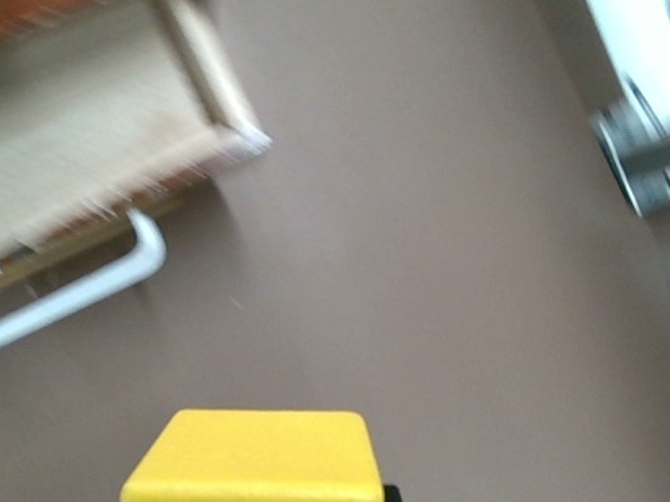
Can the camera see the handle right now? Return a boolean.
true

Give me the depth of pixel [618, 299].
Somewhere near 60.2cm.

